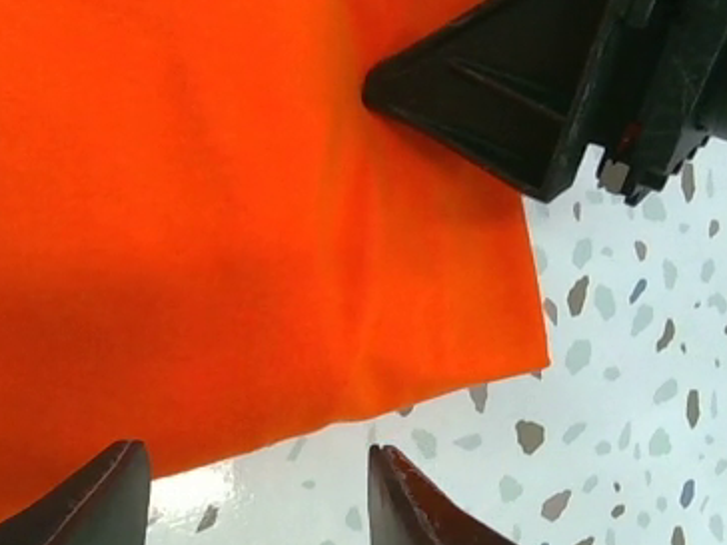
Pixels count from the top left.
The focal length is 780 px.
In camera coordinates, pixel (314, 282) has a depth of 235 millimetres.
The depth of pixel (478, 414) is 327 millimetres.
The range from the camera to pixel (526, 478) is 344 millimetres.
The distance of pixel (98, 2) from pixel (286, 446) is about 153 millimetres.
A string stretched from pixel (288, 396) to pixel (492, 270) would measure 98 millimetres.
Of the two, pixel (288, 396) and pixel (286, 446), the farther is pixel (286, 446).
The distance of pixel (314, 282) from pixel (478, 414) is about 124 millimetres.
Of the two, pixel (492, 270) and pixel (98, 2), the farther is pixel (492, 270).
